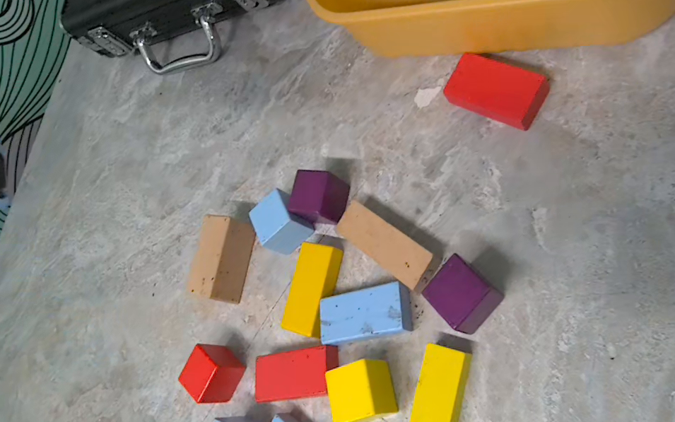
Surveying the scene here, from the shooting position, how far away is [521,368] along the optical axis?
252 mm

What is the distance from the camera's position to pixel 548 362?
0.806 ft

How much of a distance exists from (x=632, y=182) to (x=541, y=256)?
2.39 inches

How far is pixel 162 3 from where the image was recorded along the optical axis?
0.478 meters

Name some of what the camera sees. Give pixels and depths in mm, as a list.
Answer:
- purple cube (317, 195): 332 mm

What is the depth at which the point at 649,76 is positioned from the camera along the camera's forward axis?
26.1 cm

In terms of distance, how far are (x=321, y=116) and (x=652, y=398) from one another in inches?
11.15

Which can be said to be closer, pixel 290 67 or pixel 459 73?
pixel 459 73

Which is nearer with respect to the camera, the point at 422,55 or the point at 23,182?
the point at 422,55

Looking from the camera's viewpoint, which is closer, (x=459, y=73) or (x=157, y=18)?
(x=459, y=73)

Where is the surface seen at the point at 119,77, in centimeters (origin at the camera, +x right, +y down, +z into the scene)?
(-24.5, -14.1, 57.6)

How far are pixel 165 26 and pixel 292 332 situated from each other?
13.31 inches

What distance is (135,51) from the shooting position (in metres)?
0.561

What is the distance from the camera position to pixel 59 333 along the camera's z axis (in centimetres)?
49.5

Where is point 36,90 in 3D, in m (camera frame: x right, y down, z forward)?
(-0.417, -0.155, 0.714)

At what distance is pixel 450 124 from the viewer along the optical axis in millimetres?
322

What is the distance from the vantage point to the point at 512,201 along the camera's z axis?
11.12 inches

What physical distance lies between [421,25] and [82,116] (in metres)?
0.462
